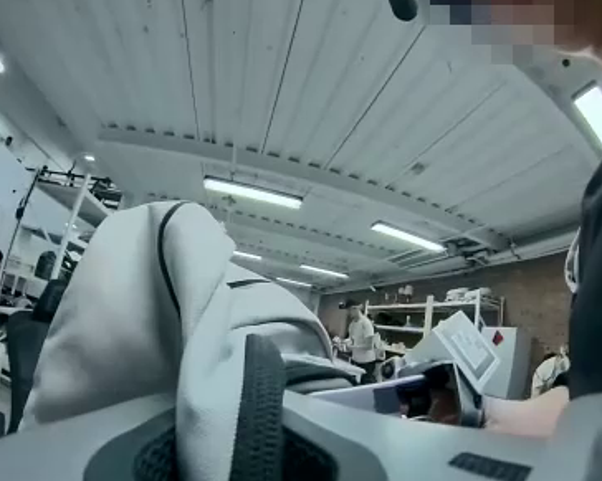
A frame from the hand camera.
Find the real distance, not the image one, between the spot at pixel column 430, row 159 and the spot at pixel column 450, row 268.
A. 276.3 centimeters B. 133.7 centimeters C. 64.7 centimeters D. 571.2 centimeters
A. 276.3 centimeters
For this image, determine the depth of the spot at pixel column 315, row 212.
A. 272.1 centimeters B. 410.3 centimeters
B. 410.3 centimeters
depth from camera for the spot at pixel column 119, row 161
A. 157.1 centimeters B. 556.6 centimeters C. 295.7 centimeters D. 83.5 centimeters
C. 295.7 centimeters
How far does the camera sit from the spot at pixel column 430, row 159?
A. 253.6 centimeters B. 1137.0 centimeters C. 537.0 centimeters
A. 253.6 centimeters
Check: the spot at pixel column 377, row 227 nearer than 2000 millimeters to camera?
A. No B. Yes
A. No
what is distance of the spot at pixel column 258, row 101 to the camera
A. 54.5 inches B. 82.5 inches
B. 82.5 inches
